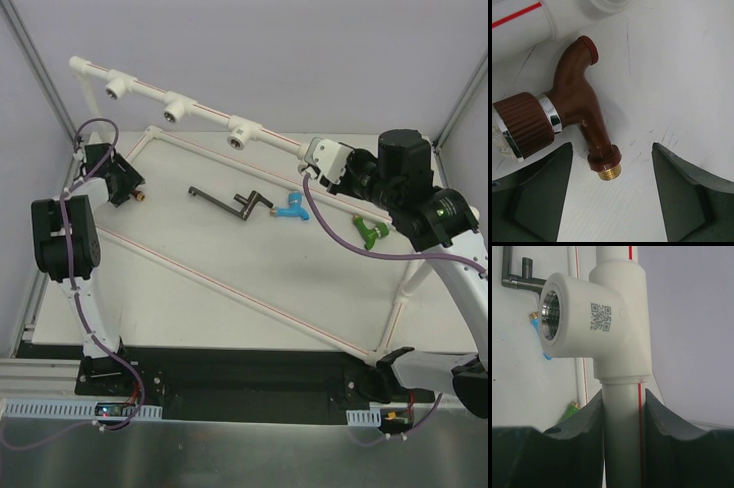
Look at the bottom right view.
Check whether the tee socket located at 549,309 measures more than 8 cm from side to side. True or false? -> False.
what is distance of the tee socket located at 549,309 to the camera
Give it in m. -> 0.096
